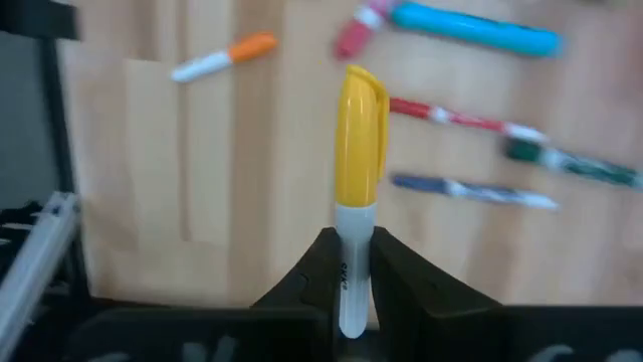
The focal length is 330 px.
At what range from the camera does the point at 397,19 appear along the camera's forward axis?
0.754ft

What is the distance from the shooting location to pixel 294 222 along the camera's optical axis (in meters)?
0.281

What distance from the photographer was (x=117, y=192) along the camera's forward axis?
0.930ft

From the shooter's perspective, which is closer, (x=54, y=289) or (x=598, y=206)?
(x=598, y=206)

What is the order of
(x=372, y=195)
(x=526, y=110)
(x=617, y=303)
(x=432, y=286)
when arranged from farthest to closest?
1. (x=617, y=303)
2. (x=526, y=110)
3. (x=372, y=195)
4. (x=432, y=286)

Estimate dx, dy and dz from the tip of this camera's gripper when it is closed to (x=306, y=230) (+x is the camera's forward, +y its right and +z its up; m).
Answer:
(0.174, -0.024, -0.023)

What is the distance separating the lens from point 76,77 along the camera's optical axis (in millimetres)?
259

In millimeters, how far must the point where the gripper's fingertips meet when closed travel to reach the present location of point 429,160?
172

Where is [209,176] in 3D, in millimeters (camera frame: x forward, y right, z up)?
(275, -95, 5)

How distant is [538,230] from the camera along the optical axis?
27.3 centimetres

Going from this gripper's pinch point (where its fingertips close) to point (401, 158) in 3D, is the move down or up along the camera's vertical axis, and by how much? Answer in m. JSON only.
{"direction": "up", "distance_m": 0.038}

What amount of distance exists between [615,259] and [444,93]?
20.9 cm

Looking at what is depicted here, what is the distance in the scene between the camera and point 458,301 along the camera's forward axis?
0.060m

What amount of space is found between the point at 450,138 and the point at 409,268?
0.666 feet

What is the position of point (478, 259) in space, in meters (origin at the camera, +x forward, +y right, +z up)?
(0.282, 0.136, -0.067)

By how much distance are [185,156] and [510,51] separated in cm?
26.7

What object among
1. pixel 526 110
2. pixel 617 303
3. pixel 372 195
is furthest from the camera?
pixel 617 303

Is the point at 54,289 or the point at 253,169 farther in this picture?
the point at 54,289

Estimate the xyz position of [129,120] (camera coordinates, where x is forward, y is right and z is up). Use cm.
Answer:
(26.6, -15.9, 5.2)

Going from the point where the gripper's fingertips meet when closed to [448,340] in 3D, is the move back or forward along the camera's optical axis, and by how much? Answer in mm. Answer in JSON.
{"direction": "back", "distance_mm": 59}

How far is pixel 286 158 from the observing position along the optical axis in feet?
0.877

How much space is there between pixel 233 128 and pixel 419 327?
0.233 m

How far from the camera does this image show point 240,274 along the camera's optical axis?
29.7cm

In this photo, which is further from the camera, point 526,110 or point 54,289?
point 54,289

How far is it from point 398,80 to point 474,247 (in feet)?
0.509

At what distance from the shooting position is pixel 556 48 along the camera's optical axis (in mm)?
228

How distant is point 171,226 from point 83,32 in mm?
168
